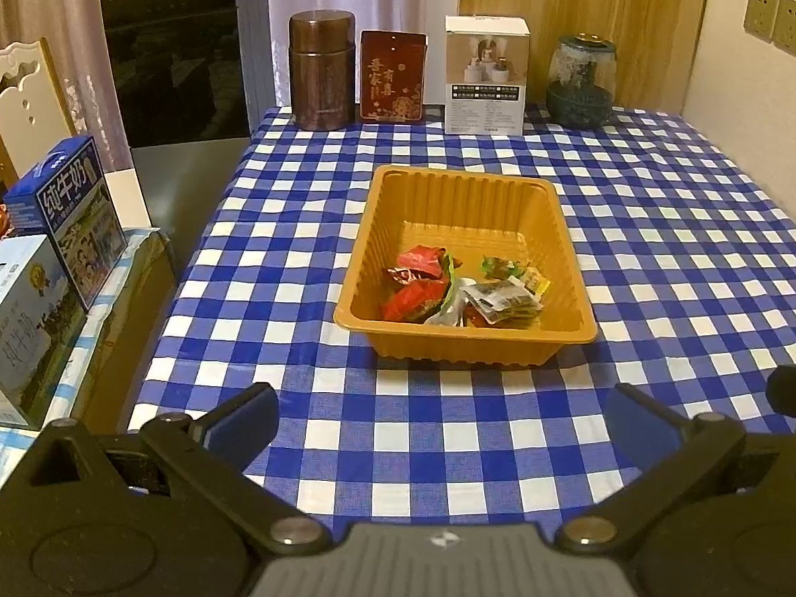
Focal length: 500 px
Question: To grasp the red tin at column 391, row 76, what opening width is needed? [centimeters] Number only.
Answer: 10.4

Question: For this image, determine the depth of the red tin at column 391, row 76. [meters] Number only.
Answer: 0.789

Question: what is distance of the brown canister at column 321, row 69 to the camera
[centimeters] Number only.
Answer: 75.5

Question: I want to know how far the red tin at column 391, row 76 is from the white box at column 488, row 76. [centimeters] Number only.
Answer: 15.9

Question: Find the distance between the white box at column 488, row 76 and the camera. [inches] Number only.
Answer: 30.1

